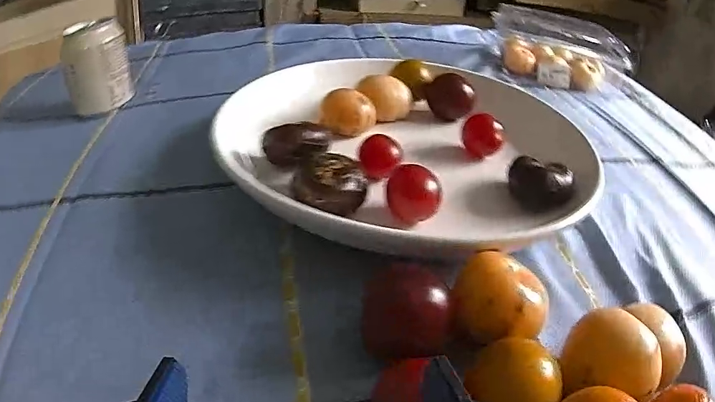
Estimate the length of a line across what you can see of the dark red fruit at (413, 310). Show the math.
Real size ≈ 3.4 cm
Endpoints: (362, 310), (451, 310)
Size in the image = 451 - 362 = 89 px
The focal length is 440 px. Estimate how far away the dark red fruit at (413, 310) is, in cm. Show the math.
Distance from the camera = focal length · real size / size in the image = 440 · 3.4 / 89 = 16.8 cm
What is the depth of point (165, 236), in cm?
24.1
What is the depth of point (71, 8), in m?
1.017
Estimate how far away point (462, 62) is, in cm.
47.1
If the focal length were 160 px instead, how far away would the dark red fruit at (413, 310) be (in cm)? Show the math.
Distance from the camera = focal length · real size / size in the image = 160 · 3.4 / 89 = 6.1 cm
